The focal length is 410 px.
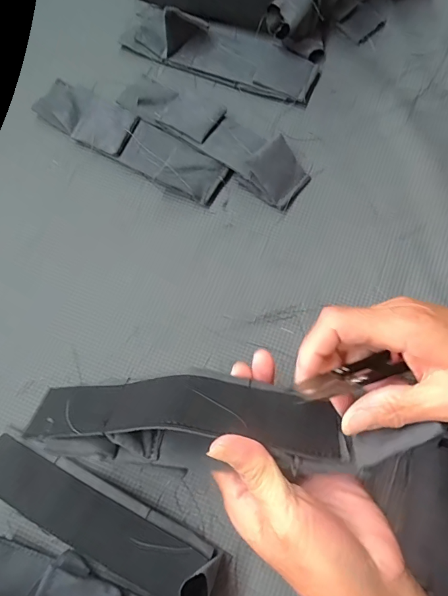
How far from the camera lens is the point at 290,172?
0.368 meters

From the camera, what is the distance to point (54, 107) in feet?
1.308

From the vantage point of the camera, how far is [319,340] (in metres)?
0.212

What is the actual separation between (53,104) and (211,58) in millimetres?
164

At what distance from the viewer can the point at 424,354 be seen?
19.8cm

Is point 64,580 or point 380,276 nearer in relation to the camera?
point 64,580

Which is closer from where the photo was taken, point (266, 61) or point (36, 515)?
point (36, 515)

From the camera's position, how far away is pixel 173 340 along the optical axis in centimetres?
34.2

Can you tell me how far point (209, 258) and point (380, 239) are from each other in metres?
0.152

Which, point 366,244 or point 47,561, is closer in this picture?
point 47,561

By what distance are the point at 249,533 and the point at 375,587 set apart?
2.43 inches

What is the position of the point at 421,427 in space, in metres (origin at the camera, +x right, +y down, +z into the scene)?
(0.097, 0.064, 0.201)

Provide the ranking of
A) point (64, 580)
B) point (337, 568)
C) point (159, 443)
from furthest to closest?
1. point (64, 580)
2. point (159, 443)
3. point (337, 568)

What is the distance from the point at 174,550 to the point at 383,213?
12.61 inches

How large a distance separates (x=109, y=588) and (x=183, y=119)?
1.247 ft

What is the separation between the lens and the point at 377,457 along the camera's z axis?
0.207 m

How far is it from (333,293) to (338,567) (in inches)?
8.30

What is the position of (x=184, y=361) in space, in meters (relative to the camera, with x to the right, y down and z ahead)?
(-0.032, 0.052, 0.334)

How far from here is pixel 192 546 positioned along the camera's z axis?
0.288 meters

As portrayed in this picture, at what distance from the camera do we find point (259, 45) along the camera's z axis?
1.360 feet

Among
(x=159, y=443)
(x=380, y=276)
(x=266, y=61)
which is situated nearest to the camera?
(x=159, y=443)

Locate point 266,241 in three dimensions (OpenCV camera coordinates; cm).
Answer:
(3.8, -5.1, 36.6)

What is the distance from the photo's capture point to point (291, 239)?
1.203ft
